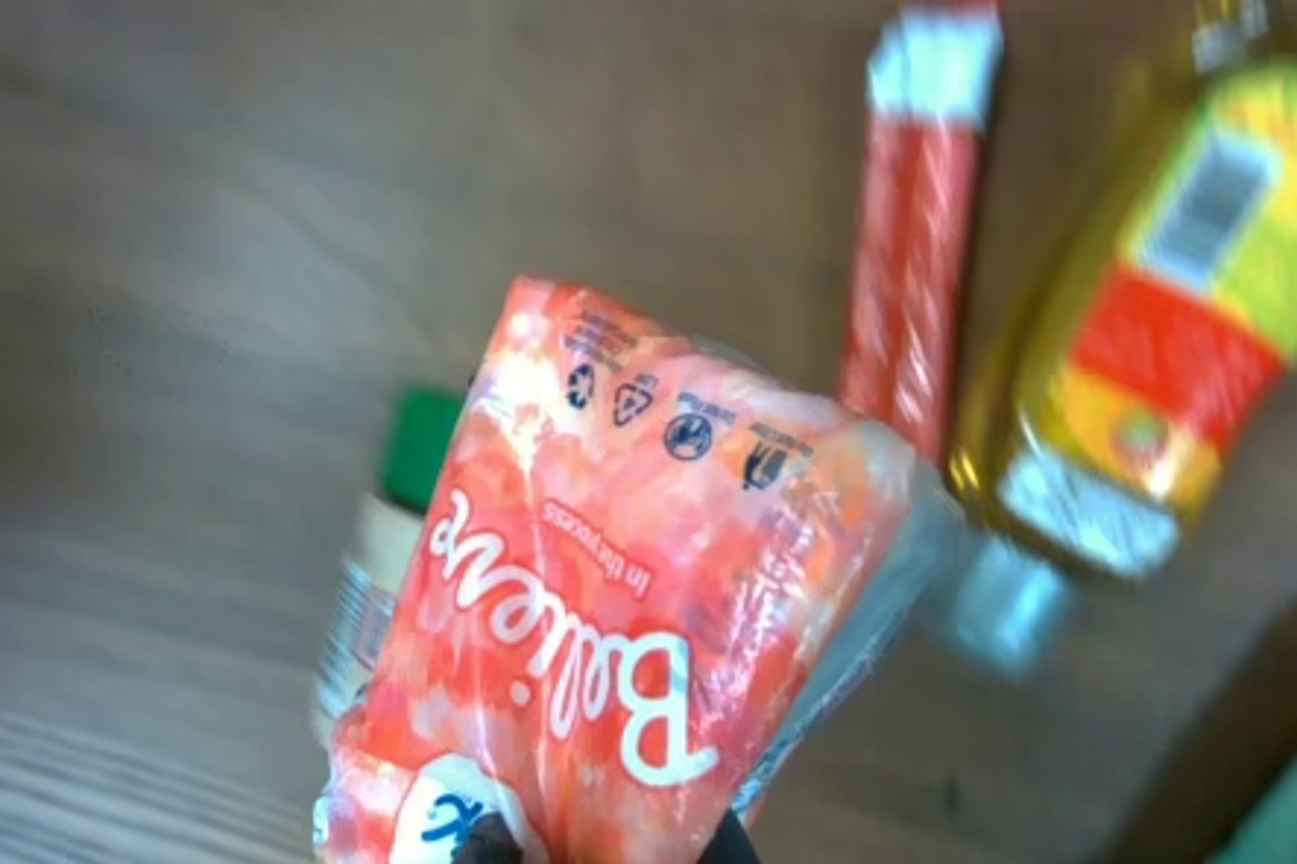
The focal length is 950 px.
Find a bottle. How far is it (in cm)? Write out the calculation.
Pixel: (1283, 115)
Opposite edges: (1057, 253), (1285, 373)
Span in pixels = √((1285 - 1057)² + (373 - 253)²) = 258 px
Actual span ≈ 5.6 cm
Distance = focal length × actual span / span in pixels = 950 × 5.6 / 258 = 20.6 cm
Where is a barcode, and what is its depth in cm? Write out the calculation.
Pixel: (1231, 174)
Opposite edges: (1170, 279), (1252, 140)
Span in pixels = √((1252 - 1170)² + (279 - 140)²) = 161 px
Actual span ≈ 3.3 cm
Distance = focal length × actual span / span in pixels = 950 × 3.3 / 161 = 19.5 cm
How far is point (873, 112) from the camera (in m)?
0.23
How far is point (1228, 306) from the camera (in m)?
0.20
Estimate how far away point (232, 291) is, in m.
0.25
